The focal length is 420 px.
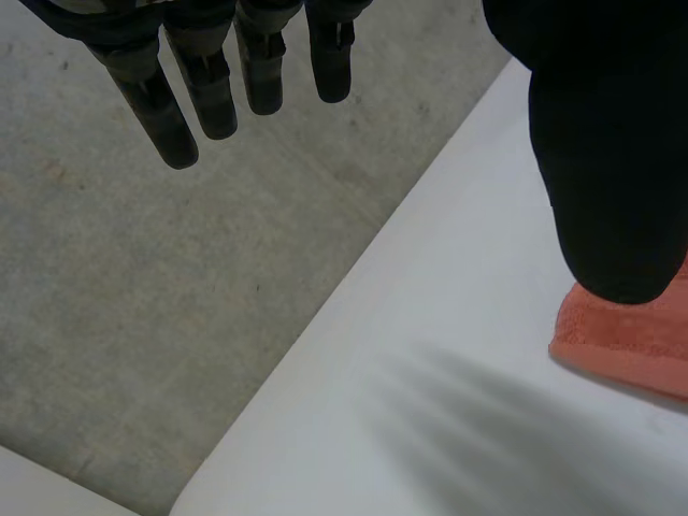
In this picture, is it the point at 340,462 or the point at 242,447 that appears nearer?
the point at 340,462

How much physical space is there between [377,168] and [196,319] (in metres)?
0.380

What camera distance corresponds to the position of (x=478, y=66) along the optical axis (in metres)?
0.777

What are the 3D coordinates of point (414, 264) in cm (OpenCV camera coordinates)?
(8.5, 0.4, 52.2)

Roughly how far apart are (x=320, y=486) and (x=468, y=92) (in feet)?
2.276

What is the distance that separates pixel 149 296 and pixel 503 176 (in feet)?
1.639

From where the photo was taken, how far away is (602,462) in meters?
0.211

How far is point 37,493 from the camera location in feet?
1.720

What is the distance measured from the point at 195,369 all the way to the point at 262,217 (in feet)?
0.819

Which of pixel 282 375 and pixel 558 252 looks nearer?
pixel 558 252

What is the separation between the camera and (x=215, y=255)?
2.067ft

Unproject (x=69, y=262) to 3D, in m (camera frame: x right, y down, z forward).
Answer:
(-0.372, 0.002, 0.564)

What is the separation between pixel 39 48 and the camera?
0.540m

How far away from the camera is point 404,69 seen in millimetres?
725

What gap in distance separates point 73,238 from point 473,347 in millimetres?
530

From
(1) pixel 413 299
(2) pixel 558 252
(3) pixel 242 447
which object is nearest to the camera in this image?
(2) pixel 558 252

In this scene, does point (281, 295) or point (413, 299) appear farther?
point (281, 295)

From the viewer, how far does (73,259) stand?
566 mm

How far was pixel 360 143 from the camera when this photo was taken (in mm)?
703

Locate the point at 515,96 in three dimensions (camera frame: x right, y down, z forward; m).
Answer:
(0.261, -0.254, 0.642)

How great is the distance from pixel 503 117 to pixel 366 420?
1.571ft

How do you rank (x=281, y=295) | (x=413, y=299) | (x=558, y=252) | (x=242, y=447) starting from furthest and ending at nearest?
1. (x=281, y=295)
2. (x=242, y=447)
3. (x=413, y=299)
4. (x=558, y=252)

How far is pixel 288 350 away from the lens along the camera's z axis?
676mm
